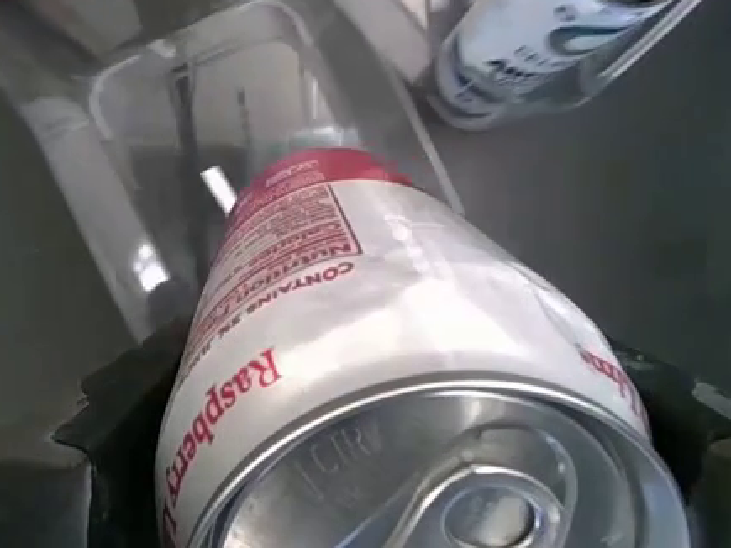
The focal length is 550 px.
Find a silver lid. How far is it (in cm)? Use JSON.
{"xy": [466, 468], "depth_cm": 6.8}
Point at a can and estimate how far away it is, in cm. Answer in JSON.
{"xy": [407, 409], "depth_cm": 6.5}
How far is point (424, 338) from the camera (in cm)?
6.6
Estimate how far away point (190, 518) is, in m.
0.064
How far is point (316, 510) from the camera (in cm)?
6.9
